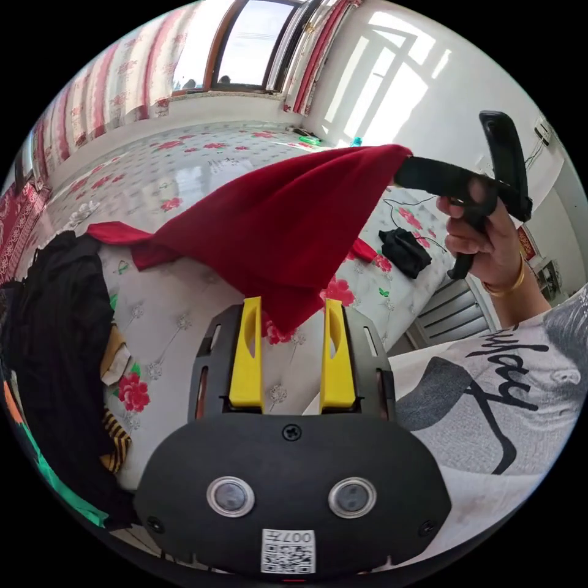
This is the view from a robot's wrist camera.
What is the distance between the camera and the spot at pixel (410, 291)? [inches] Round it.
25 in.
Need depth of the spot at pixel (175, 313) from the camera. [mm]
366 mm.
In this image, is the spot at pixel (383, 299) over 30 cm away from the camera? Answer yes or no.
Yes.
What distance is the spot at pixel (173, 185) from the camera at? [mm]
591 mm.
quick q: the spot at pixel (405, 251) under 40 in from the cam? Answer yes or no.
Yes.
